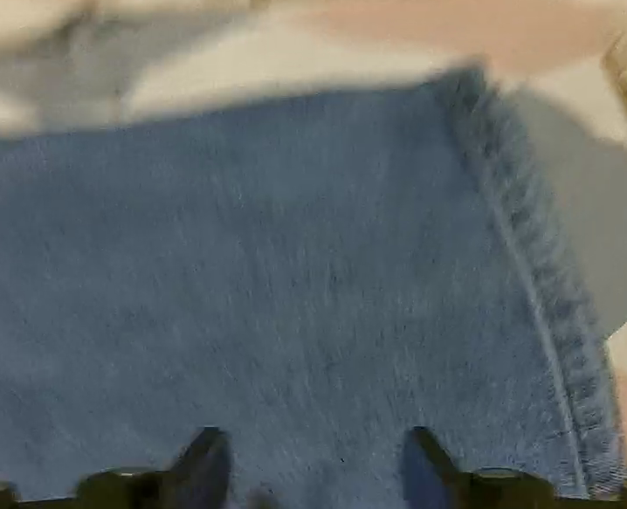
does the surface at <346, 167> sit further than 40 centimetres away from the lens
no
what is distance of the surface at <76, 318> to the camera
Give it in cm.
20.9 centimetres
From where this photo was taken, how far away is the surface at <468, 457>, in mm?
181 millimetres
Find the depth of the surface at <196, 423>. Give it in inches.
7.5 inches
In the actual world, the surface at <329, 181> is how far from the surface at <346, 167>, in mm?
8 millimetres
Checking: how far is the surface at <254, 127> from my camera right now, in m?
0.231 metres
